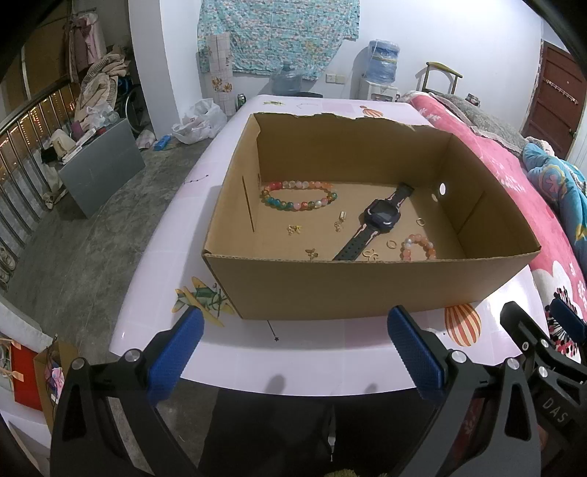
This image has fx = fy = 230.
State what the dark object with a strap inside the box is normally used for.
Telling the time.
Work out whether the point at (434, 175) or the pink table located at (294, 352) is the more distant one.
My answer is the point at (434, 175).
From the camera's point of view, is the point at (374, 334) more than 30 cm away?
No
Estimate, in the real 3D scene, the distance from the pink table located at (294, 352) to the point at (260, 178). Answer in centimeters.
They're about 23.4 cm apart.
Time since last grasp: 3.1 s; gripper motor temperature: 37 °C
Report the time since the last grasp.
The last grasp was 3.1 s ago.
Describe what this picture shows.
An open cardboard box holding a dark watch and some jewellery sits on a pale table in a room, with black and blue gripper fingers in the foreground.
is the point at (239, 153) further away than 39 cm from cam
No
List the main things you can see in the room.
I can see a cardboard box, a dark watch, beaded bracelets, small pieces of jewellery, a table, a water jug, a chair, a bed, a railing and a door.
